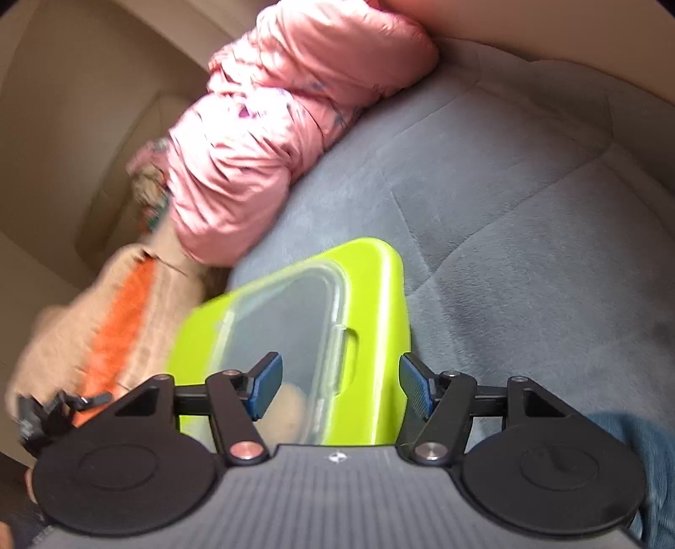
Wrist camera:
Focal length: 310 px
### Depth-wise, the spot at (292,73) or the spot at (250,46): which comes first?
The spot at (292,73).

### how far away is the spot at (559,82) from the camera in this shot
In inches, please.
Around 11.2 inches.

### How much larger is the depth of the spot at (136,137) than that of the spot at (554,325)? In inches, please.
Around 55.8 inches.

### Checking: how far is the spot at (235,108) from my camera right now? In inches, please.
Around 26.8 inches.

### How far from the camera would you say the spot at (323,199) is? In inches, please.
Around 26.3 inches.

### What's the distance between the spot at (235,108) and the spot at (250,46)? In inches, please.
Around 12.3 inches.

